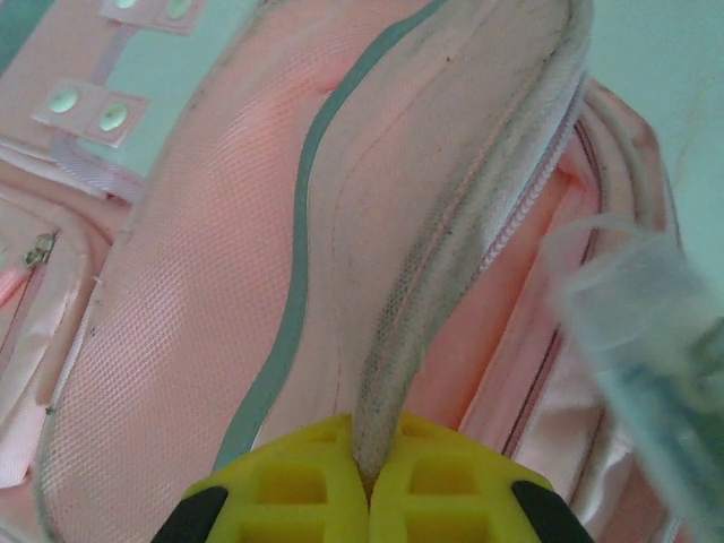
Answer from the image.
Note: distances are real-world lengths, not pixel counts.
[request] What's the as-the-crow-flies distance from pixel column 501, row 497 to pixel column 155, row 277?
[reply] 5.2 inches.
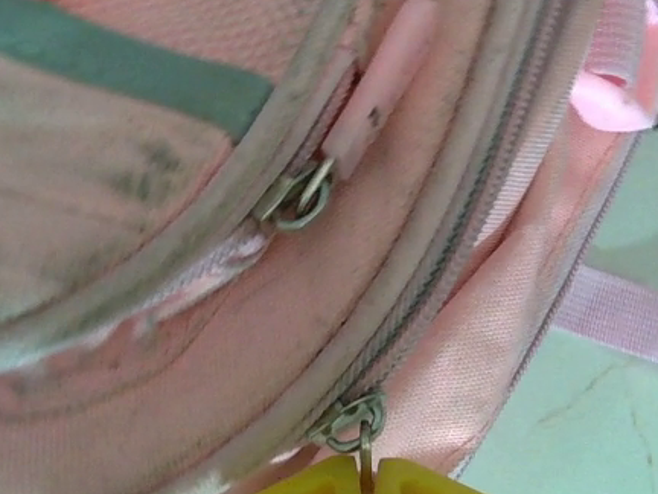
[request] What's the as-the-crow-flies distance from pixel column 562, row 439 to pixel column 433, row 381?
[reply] 3.6 inches.
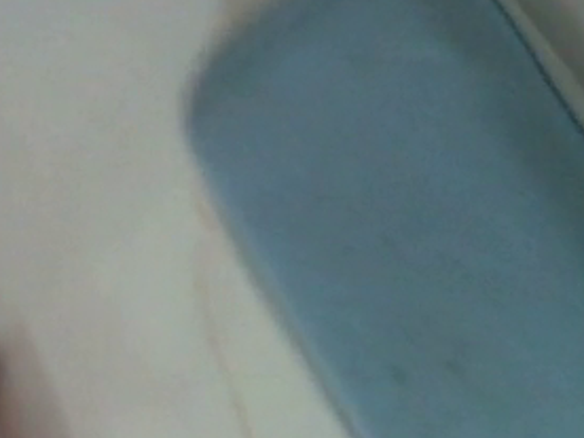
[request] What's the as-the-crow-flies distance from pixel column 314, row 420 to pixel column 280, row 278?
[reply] 2.6 inches.
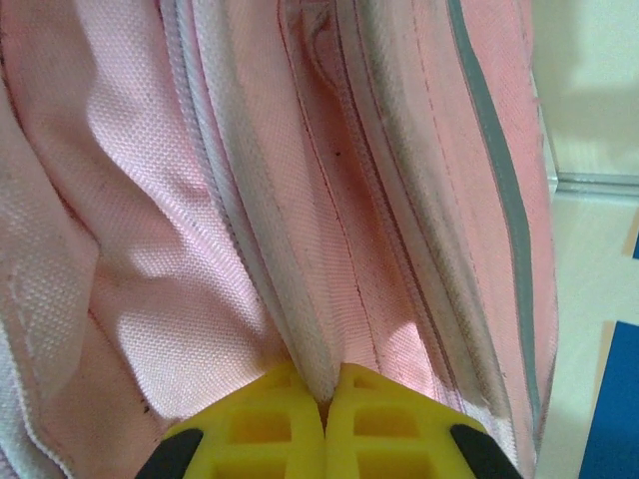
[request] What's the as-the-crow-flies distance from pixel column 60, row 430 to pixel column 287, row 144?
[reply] 3.1 inches.
